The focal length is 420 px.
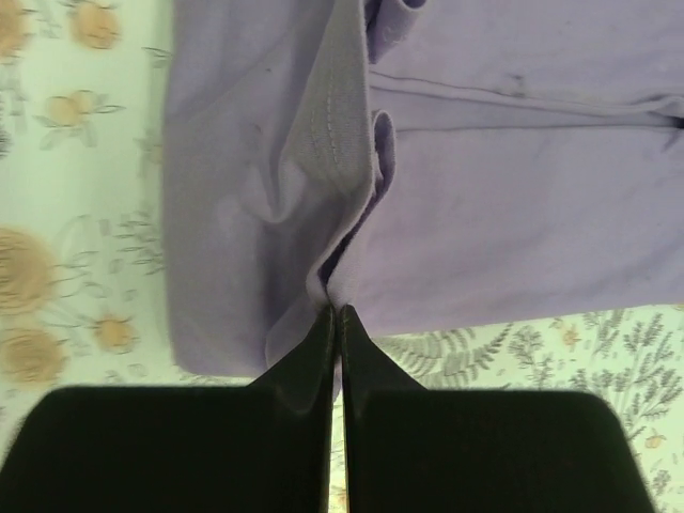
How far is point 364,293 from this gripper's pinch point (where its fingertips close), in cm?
8.3

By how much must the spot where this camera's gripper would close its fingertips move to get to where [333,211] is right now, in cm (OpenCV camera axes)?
(-0.2, -3.8, 0.9)

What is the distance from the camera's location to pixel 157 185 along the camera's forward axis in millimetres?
196

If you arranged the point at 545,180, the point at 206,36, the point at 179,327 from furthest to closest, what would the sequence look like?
the point at 545,180
the point at 179,327
the point at 206,36

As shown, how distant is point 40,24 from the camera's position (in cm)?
17.3

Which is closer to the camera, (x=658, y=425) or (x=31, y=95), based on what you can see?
(x=31, y=95)

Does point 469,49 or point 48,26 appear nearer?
point 48,26

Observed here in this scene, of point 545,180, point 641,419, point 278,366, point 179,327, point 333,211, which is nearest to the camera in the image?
point 278,366

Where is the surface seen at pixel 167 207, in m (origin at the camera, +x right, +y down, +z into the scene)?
(-0.082, -0.025, 0.196)

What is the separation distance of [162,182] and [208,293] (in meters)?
0.056

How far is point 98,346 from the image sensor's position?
204mm

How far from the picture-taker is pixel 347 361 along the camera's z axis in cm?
9.4

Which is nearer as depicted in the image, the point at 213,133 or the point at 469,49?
the point at 213,133

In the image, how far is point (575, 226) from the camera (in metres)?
0.254

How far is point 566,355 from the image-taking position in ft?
0.916

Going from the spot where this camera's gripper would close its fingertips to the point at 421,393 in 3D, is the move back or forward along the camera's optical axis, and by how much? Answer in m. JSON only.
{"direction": "back", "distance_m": 0.115}

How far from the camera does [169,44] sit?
0.611 feet

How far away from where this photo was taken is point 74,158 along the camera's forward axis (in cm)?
18.6

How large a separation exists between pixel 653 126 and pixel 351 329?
0.843ft

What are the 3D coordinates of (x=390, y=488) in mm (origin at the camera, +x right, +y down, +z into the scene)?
(3, 16, 30)

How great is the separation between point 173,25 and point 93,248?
10.8 centimetres

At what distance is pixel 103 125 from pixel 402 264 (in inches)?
6.31

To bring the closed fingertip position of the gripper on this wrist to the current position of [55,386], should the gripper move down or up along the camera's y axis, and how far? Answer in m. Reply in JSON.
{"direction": "down", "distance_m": 0.042}

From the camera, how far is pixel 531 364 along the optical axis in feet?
0.897

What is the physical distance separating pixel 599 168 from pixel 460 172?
93 mm

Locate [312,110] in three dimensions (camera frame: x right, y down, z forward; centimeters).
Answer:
(-1.0, -5.2, 14.4)

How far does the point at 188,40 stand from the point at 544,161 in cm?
19.8
